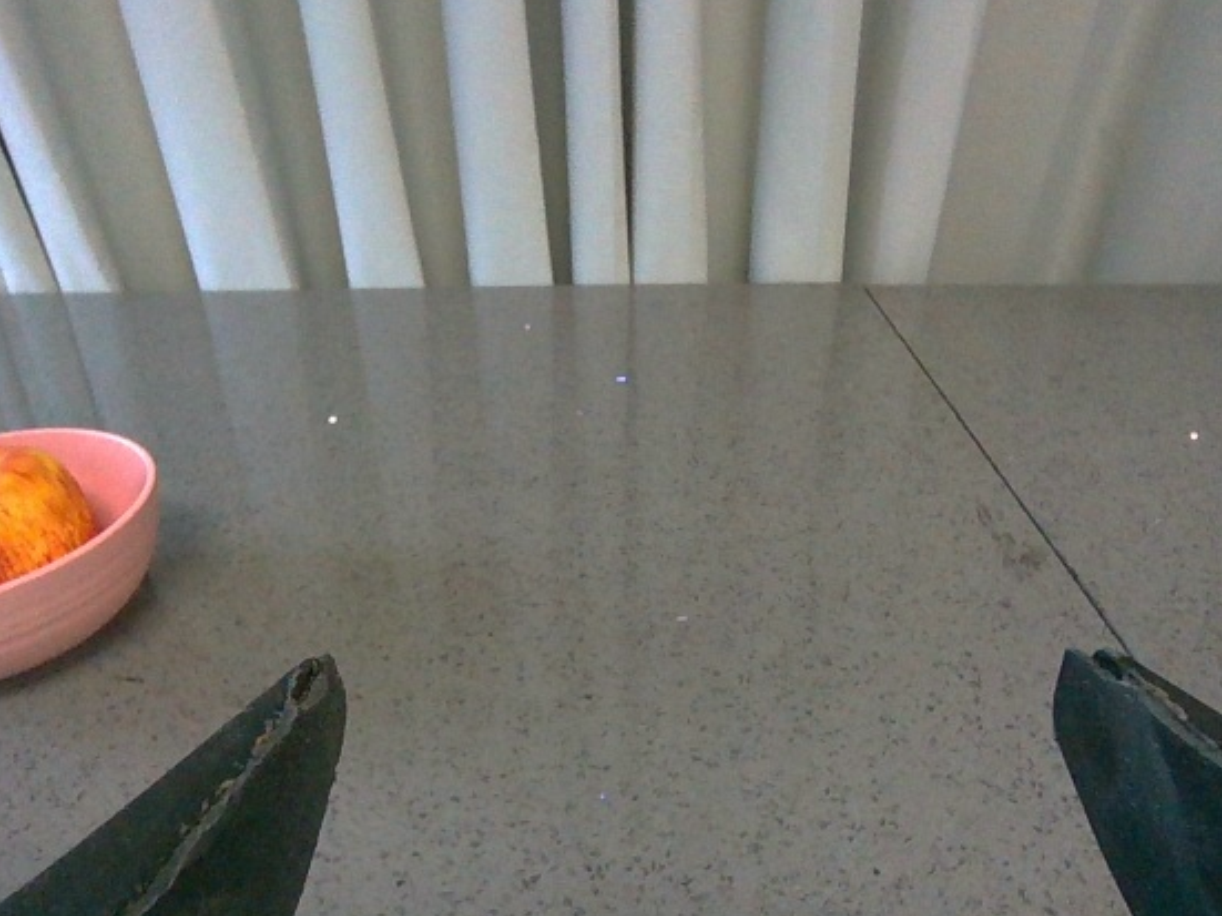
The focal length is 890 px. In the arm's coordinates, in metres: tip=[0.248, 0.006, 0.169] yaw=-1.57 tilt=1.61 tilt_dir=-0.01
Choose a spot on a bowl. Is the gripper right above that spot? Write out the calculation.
Bowl: at (25, 602)
Going straight down, the gripper lands: below the image
Error right in the image ≈ -0.210 m
Error up in the image ≈ 0.169 m
Image right, in the arm's axes = (cos(yaw), sin(yaw)) = (cos(-1.57), sin(-1.57)) = (0.001, -1.000)
Image up, in the arm's axes = (-sin(yaw), cos(yaw)) = (1.000, 0.001)
Move = error right × image right + error up × image up = -0.210 × (0.001, -1.000) + 0.169 × (1.000, 0.001) = (0.169, 0.210) m
Goal = tip + move = (0.248, 0.006) + (0.169, 0.210) = (0.417, 0.216) m
Length of the move = √(0.169² + 0.210²) = 0.270 m
Lined up (within 0.02 m)? 0.270 ≥ 0.02, so no
